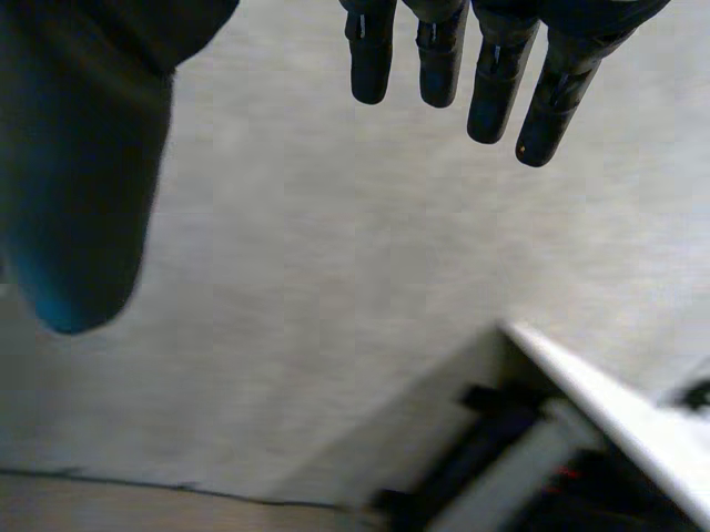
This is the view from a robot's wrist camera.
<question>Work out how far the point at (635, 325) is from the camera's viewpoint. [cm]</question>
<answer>132.3 cm</answer>
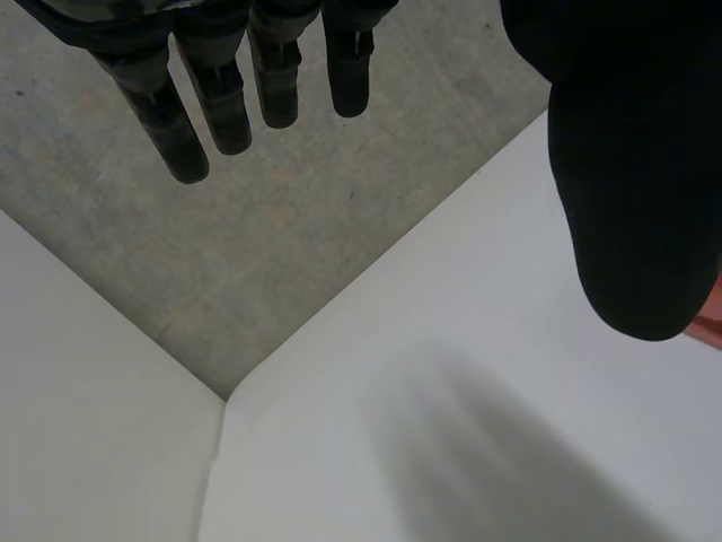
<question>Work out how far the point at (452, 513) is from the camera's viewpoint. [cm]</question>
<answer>24.7 cm</answer>
